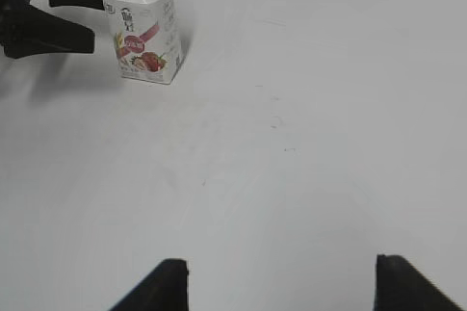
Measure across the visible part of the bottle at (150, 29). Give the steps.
Real size ≈ 6.2 cm
Edges: (112, 35), (177, 25)
Size in pixels = √((177 - 112)² + (35 - 25)²) = 66 px
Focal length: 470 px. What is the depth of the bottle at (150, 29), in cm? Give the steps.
Distance = focal length · real size / size in pixels = 470 · 6.2 / 66 = 44.2 cm
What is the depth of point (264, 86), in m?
0.514
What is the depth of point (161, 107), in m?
0.487
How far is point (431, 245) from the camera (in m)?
0.406
